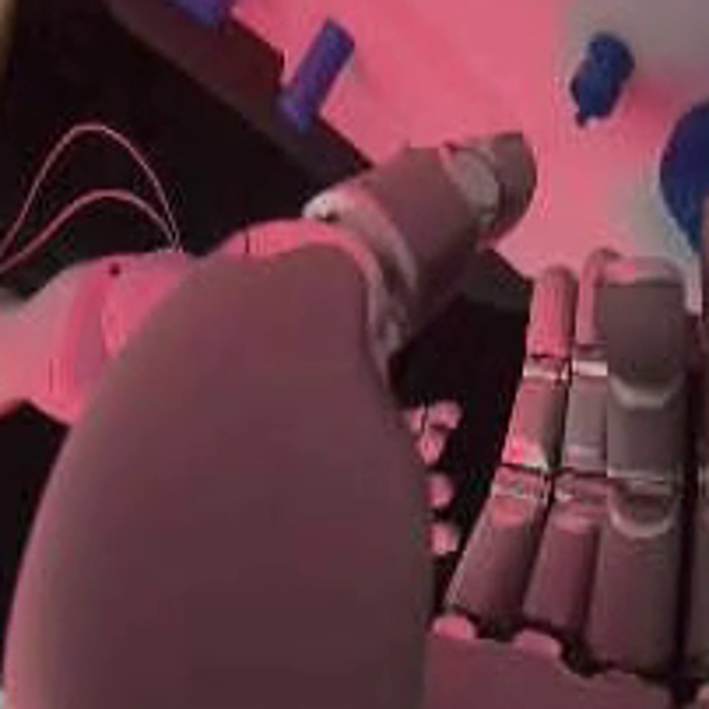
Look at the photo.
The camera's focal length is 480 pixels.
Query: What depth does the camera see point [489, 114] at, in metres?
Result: Maybe 0.178 m.
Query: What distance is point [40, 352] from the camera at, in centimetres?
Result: Somewhere near 37.2 cm.
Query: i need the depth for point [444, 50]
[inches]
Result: About 6.4 in.
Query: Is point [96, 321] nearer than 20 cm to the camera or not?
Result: Nope.
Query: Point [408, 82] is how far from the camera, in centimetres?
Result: It's 20.0 cm away.
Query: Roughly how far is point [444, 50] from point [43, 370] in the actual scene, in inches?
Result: About 15.0 in.
